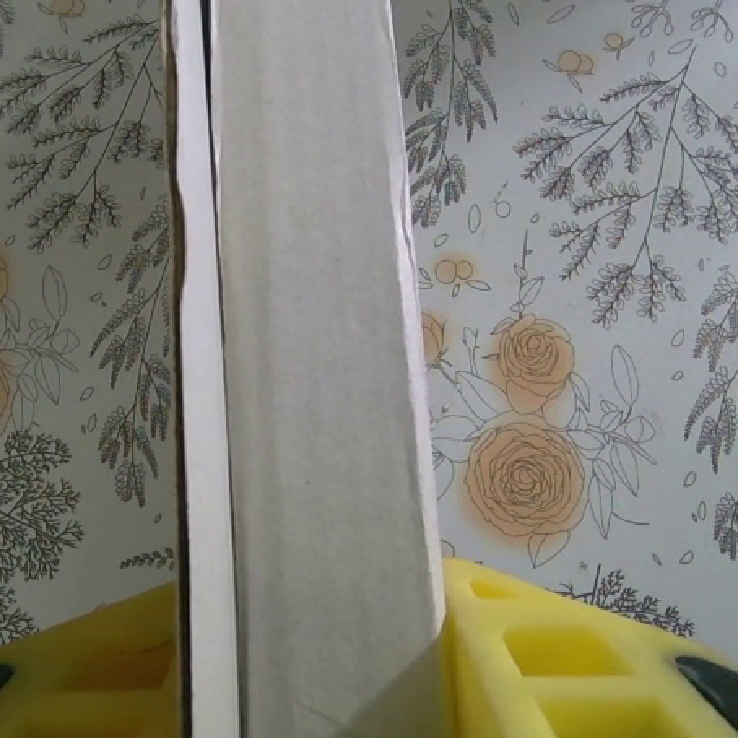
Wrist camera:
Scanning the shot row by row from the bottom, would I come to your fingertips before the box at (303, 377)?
yes
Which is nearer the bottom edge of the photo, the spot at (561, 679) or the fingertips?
the spot at (561, 679)
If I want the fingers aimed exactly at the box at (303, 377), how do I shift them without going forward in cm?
left by 0.5 / up by 3.7
